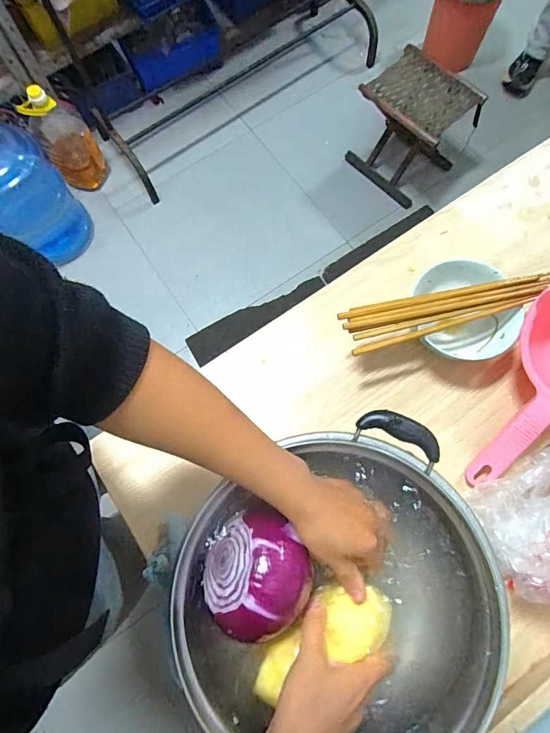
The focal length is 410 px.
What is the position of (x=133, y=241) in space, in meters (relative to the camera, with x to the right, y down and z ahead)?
(-0.524, -0.463, 1.513)

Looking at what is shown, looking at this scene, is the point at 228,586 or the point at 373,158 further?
the point at 373,158

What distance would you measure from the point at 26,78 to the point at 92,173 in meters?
0.302

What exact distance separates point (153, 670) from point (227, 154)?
1661 mm

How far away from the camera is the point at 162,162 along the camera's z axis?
59.48 inches

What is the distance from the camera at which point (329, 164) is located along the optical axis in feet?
4.925

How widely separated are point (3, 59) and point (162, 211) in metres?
0.584

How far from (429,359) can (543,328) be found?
0.140 m

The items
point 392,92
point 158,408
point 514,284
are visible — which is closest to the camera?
point 158,408

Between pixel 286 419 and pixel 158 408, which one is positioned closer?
pixel 158 408

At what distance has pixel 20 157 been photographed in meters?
1.118

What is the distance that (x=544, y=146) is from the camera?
1.973ft

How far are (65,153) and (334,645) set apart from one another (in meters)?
1.584

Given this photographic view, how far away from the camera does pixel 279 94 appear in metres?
1.581

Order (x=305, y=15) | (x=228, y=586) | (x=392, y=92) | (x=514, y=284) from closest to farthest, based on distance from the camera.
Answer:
(x=228, y=586)
(x=514, y=284)
(x=392, y=92)
(x=305, y=15)

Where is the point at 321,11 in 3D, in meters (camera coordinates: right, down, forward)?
(0.187, -1.433, 1.653)

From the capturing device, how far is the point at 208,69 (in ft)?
5.226

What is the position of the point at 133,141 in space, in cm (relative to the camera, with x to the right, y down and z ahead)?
(-50.2, -79.5, 145.1)

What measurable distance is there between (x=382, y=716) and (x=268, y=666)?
0.106 m

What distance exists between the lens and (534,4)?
1504 millimetres

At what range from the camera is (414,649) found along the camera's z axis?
369mm

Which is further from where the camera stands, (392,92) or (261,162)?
(261,162)

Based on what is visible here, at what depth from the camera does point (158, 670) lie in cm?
109.2
